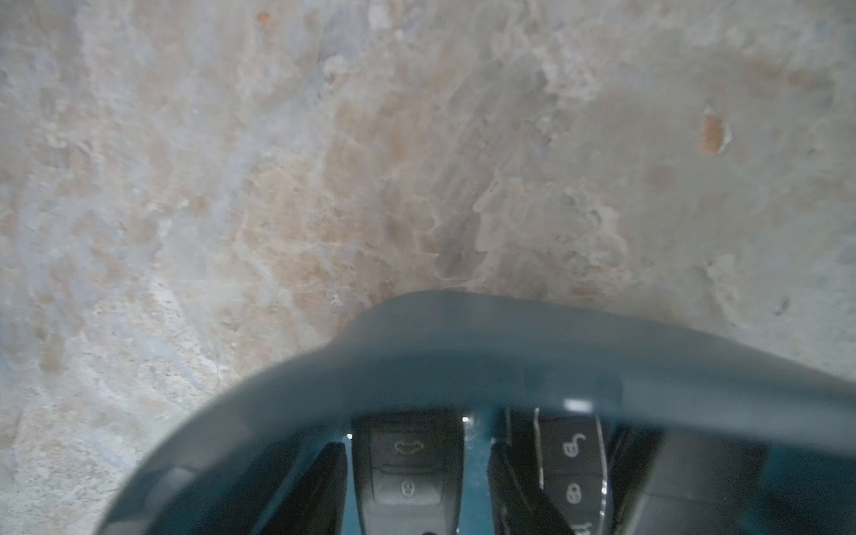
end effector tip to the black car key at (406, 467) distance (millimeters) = 17
